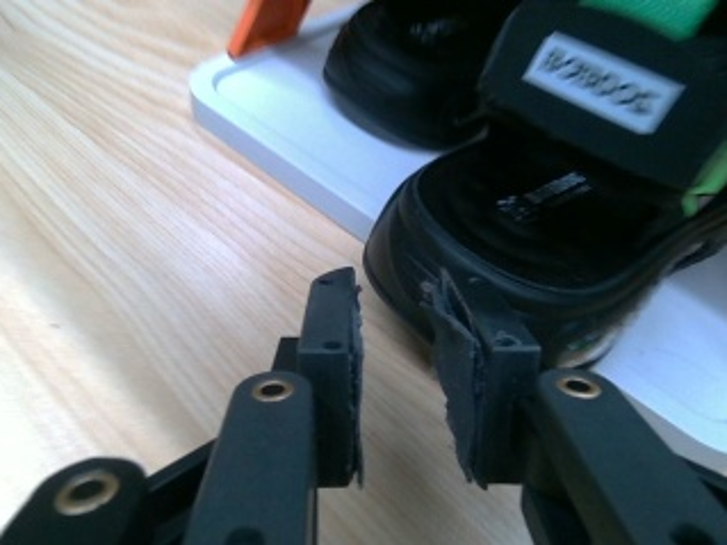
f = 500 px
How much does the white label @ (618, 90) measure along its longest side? 2.8 cm
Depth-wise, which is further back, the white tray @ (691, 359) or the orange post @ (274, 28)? the orange post
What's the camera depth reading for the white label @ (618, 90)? 9.9 cm
